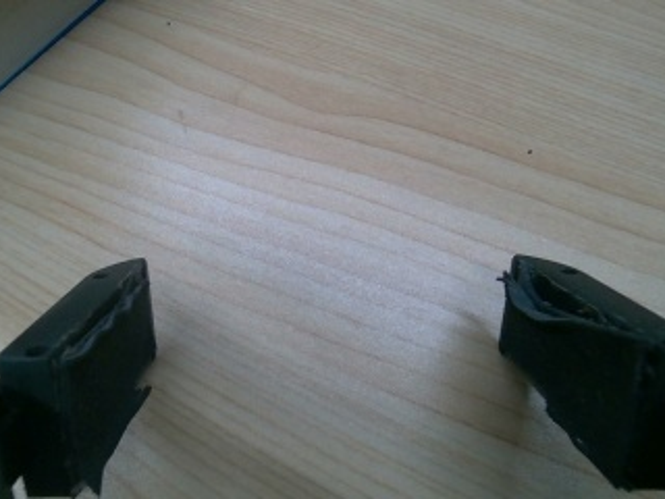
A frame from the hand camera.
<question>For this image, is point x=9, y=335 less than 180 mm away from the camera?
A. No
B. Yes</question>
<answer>B. Yes</answer>
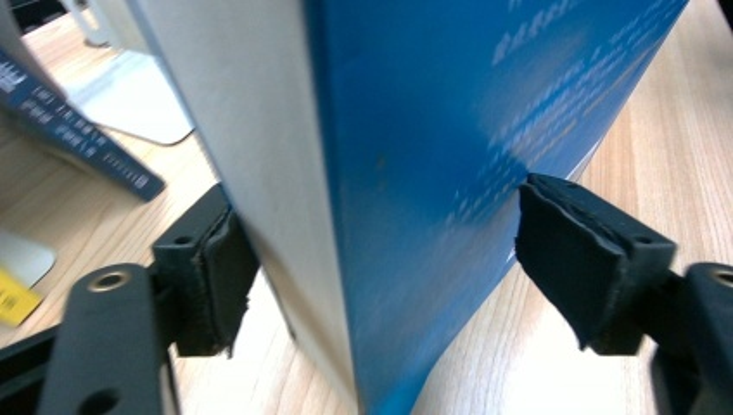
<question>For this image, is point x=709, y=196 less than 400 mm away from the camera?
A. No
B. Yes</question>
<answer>B. Yes</answer>
